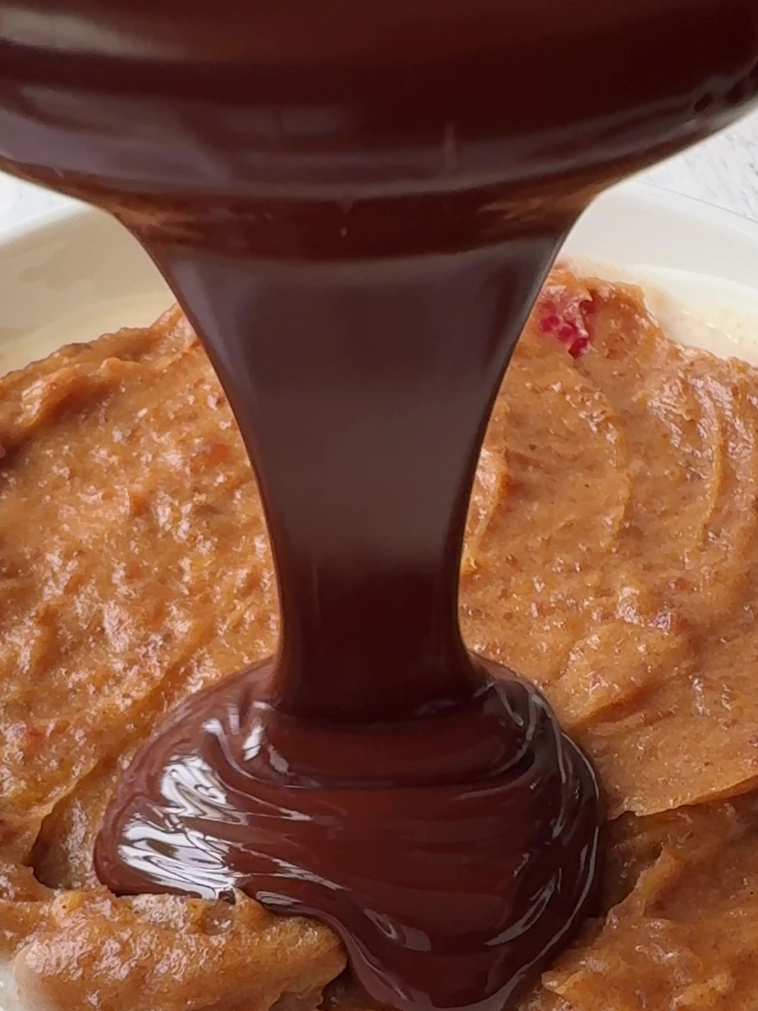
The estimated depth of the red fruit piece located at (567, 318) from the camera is 12 inches.
